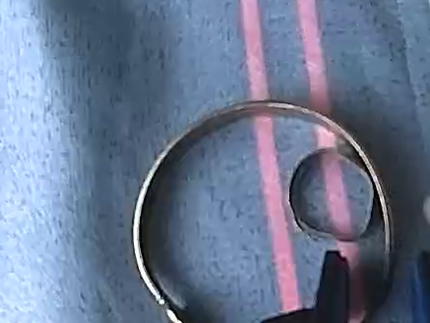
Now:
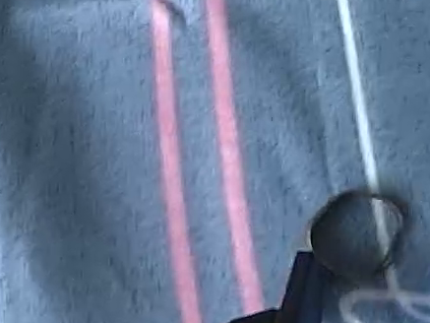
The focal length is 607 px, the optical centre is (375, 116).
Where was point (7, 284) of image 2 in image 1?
[98, 199]
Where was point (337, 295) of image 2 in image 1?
[421, 200]
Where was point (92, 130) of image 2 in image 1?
[180, 51]
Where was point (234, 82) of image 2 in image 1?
[318, 1]
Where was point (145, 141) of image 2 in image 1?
[232, 58]
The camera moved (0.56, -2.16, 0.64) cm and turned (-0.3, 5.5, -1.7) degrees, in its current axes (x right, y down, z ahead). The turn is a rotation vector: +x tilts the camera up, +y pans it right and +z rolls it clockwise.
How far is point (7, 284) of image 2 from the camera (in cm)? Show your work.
Match in image 1: (98, 199)
Lens distortion: too large to triangulate
Estimated depth ~ 11.9 cm
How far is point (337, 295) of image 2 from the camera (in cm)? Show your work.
Match in image 1: (421, 200)
Lens distortion: too large to triangulate
Estimated depth ~ 12.9 cm
